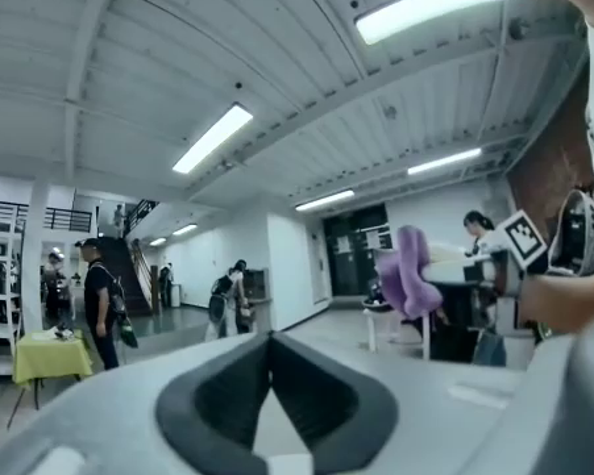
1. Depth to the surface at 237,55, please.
About 1.27 m.
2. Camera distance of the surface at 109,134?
About 1.62 m.
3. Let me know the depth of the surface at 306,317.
About 4.51 m.
